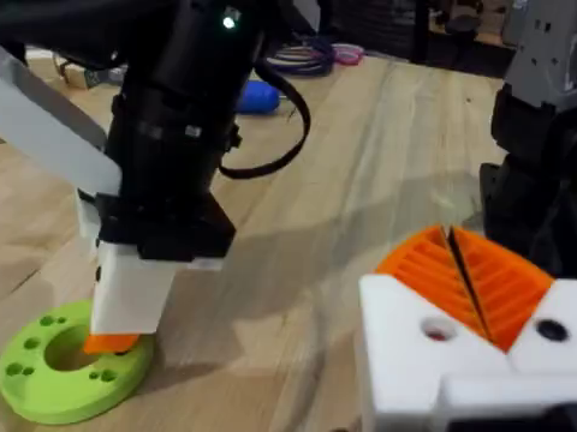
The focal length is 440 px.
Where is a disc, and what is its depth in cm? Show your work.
Position in the image: (36, 372)
Edge pixels: (14, 334), (126, 398)
Apparent span = √((126 − 14)² + (398 − 334)²) = 129 px
Physical span ≈ 8.7 cm
Depth = focal length × physical span ÷ apparent span = 440 × 8.7 ÷ 129 = 29.7 cm
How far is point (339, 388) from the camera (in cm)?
30.7
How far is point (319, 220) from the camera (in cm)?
45.8
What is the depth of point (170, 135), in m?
0.207
